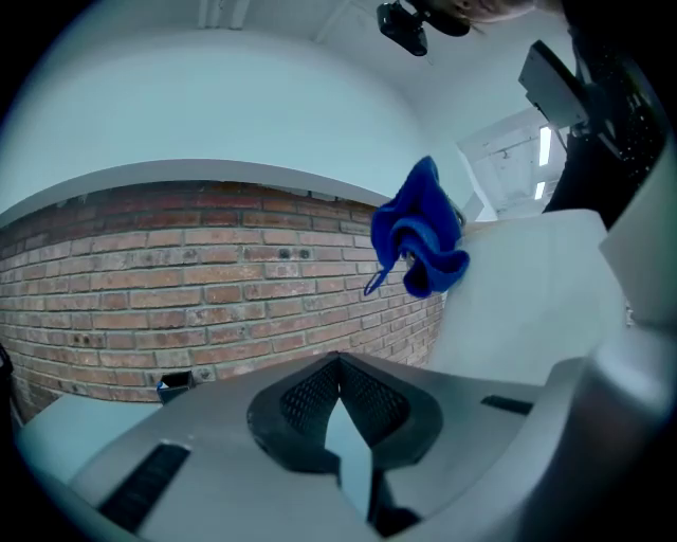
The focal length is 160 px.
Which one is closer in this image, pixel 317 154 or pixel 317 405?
pixel 317 405

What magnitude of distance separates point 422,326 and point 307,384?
40.89 inches

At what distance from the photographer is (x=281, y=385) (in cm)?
6.5

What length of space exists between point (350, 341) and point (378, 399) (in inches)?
23.40

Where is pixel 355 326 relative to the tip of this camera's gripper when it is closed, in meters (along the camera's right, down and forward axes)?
(0.068, 0.169, 0.533)

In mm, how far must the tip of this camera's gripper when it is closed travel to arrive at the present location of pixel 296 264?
463

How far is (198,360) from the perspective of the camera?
1.130 feet

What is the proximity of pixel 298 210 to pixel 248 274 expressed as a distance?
0.292 meters

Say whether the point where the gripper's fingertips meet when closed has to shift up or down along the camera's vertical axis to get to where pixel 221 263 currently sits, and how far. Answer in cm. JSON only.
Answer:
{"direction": "up", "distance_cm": 8.4}

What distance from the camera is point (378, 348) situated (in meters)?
0.697

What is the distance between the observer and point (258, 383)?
66 mm

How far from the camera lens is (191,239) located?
37.1 centimetres

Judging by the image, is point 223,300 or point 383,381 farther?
point 223,300

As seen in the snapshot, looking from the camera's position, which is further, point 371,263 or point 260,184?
point 371,263

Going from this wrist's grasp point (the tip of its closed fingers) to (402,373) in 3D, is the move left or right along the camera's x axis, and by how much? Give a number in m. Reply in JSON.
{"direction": "right", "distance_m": 0.027}

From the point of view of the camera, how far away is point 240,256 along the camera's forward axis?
1.463ft

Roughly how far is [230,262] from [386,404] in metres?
0.515

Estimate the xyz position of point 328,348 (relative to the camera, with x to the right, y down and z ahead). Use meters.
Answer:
(-0.035, 0.285, 0.568)

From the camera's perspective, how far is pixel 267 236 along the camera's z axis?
49.4 centimetres

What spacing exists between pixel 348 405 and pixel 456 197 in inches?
53.94

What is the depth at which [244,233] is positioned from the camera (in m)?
0.457

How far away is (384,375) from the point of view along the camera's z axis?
0.075m

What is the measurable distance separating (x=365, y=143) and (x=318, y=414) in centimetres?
86.6

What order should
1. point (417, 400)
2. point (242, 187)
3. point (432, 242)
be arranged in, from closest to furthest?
point (417, 400), point (432, 242), point (242, 187)

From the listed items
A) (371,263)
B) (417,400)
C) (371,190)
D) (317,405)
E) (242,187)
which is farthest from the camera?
(371,263)

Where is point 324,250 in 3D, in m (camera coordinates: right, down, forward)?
(-0.051, -0.087, 0.600)

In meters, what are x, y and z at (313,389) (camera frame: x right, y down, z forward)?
(-0.013, 0.064, 0.076)
